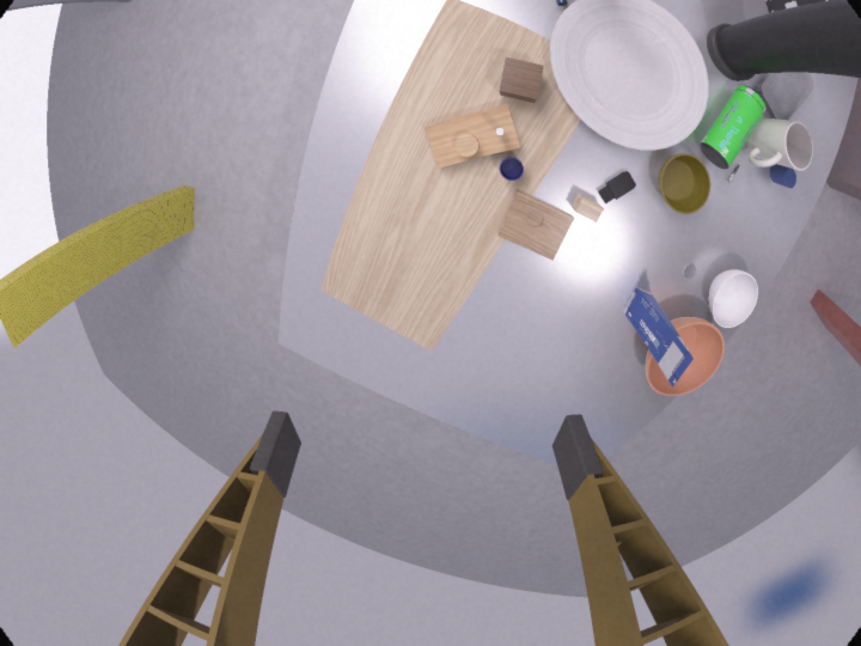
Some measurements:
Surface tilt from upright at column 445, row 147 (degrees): 90 deg
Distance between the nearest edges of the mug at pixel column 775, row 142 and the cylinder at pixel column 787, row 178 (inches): 0.6 inches
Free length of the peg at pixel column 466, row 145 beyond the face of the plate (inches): 0.5 inches
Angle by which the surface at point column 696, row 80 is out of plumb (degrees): 63 deg
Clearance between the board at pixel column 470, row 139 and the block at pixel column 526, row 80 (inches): 0.5 inches
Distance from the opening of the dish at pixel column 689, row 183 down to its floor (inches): 1.2 inches
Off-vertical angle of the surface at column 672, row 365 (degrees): 10 deg
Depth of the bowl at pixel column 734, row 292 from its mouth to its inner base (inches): 1.8 inches
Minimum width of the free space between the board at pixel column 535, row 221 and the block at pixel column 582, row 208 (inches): 0.4 inches
